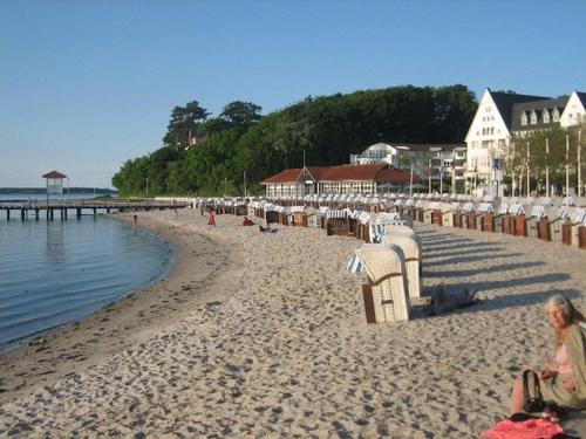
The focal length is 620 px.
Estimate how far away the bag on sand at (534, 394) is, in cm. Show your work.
Opposite edges: (531, 369), (534, 413)
True size ~ 32.5 cm
Apparent size = sqrt((534 - 531)**2 + (413 - 369)**2) = 44 px
Distance = focal length * true size / apparent size = 620 * 32.5 / 44 = 458.0 cm
